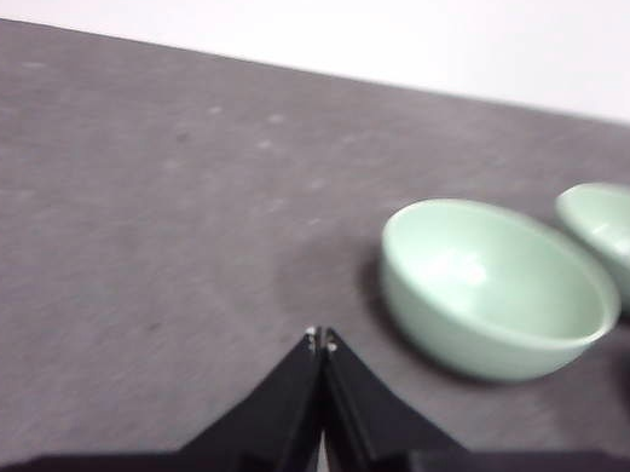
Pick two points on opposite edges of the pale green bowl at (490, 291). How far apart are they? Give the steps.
Physical size ≈ 12.1 cm
Edge pixels: (382, 239), (590, 343)
Size in the image = √((590 − 382)² + (343 − 239)²) = 233 px
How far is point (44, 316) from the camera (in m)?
0.289
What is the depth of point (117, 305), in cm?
30.7
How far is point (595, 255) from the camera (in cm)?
39.7
